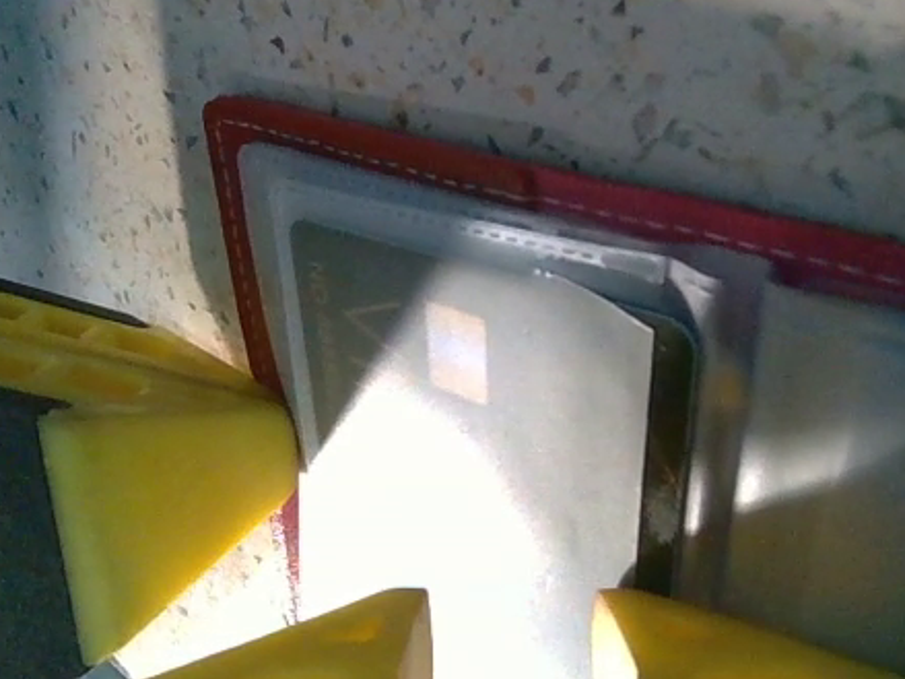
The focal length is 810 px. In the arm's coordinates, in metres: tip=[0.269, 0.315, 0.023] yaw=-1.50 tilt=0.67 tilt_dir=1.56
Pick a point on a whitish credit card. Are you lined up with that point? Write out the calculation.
Whitish credit card: pixel (501, 446)
Where the gripper would land if lowered straight down: (554, 591)
Gap right in the picture ≈ -0.008 m
Gap up in the picture ≈ 0.019 m
Picture right, in the arm's axes = (cos(yaw), sin(yaw)) = (cos(-1.50), sin(-1.50)) = (0.071, -0.997)
Picture up, in the arm's axes = (-sin(yaw), cos(yaw)) = (0.997, 0.071)
Move = gap right × picture right + gap up × picture up = -0.008 × (0.071, -0.997) + 0.019 × (0.997, 0.071) = (0.018, 0.009) m
New position = tip + move = (0.269, 0.315) + (0.018, 0.009) = (0.287, 0.324) m
Distance to move = √(0.018² + 0.009²) = 0.02012 m
Lined up (within 0.02 m)? 0.02012 ≥ 0.02, so no
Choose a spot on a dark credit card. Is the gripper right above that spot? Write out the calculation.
Dark credit card: pixel (339, 267)
Where the gripper would land if lowered straight down: (554, 591)
Gap right in the picture ≈ -0.034 m
Gap up in the picture ≈ 0.035 m
Picture right, in the arm's axes = (cos(yaw), sin(yaw)) = (cos(-1.50), sin(-1.50)) = (0.071, -0.997)
Picture up, in the arm's axes = (-sin(yaw), cos(yaw)) = (0.997, 0.071)
Move = gap right × picture right + gap up × picture up = -0.034 × (0.071, -0.997) + 0.035 × (0.997, 0.071) = (0.032, 0.036) m
New position = tip + move = (0.269, 0.315) + (0.032, 0.036) = (0.301, 0.351) m
Distance to move = √(0.032² + 0.036²) = 0.048 m
Lined up (within 0.02 m)? 0.048 ≥ 0.02, so no
